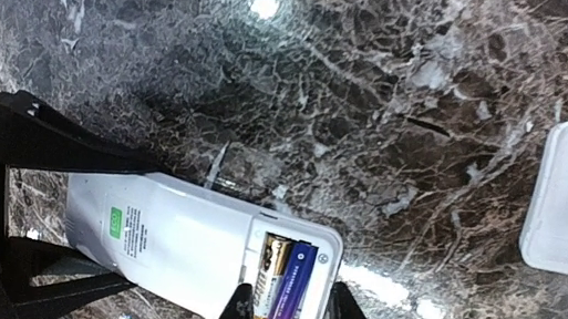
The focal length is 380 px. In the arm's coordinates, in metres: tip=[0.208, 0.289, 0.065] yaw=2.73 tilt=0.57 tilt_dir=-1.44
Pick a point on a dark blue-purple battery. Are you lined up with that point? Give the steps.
Dark blue-purple battery: pixel (301, 263)
Going straight down, the gripper lands at: (328, 249)
Gap right in the picture ≈ -0.011 m
Gap up in the picture ≈ -0.006 m
Picture right, in the arm's axes = (cos(yaw), sin(yaw)) = (cos(2.73), sin(2.73)) = (-0.916, 0.400)
Picture up, in the arm's axes = (-sin(yaw), cos(yaw)) = (-0.400, -0.916)
Move = gap right × picture right + gap up × picture up = -0.011 × (-0.916, 0.400) + (-0.006) × (-0.400, -0.916) = (0.012, 0.001) m
Goal = tip + move = (0.208, 0.289) + (0.012, 0.001) = (0.220, 0.290) m
Distance to move = √(0.012² + 0.001²) = 0.012 m
Lined up (within 0.02 m)? 0.012 < 0.02, so yes
